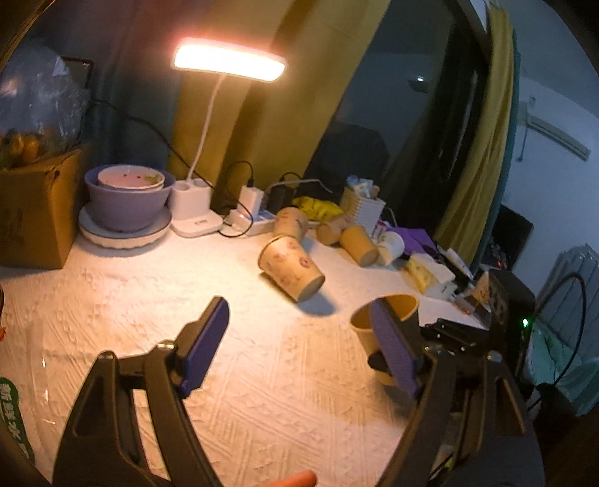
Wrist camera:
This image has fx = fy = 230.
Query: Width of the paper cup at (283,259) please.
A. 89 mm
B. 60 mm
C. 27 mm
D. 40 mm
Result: B. 60 mm
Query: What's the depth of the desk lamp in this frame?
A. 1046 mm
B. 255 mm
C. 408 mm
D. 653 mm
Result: C. 408 mm
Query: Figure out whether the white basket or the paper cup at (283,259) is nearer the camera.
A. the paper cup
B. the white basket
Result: A. the paper cup
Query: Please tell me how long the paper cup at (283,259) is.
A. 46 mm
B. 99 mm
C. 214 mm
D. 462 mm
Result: B. 99 mm
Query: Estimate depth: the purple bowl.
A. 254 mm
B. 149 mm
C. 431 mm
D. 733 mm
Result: A. 254 mm
